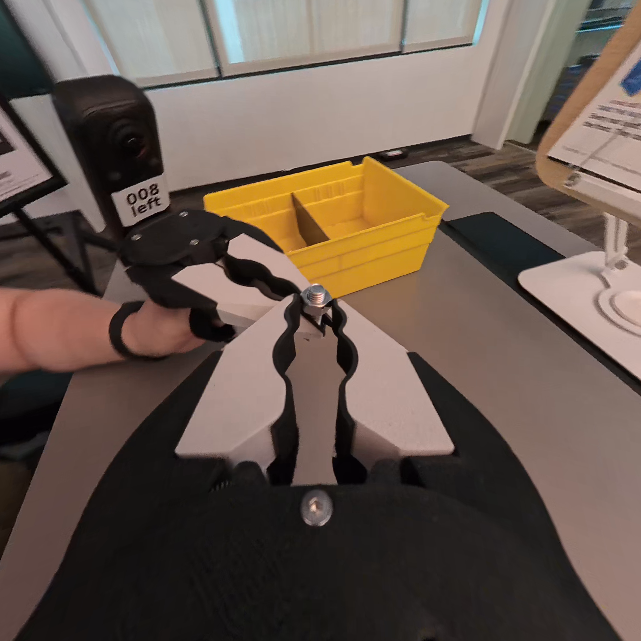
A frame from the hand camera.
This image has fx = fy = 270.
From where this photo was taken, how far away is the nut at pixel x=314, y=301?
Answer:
0.14 meters
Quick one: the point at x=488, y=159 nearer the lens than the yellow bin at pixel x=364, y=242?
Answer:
nope
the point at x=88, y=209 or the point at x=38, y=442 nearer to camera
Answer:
the point at x=38, y=442
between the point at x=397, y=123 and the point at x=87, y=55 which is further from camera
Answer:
the point at x=397, y=123
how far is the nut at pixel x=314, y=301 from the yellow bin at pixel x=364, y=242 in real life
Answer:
0.20 meters
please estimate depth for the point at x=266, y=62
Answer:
2.14 meters
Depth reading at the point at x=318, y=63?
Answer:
2.23 meters
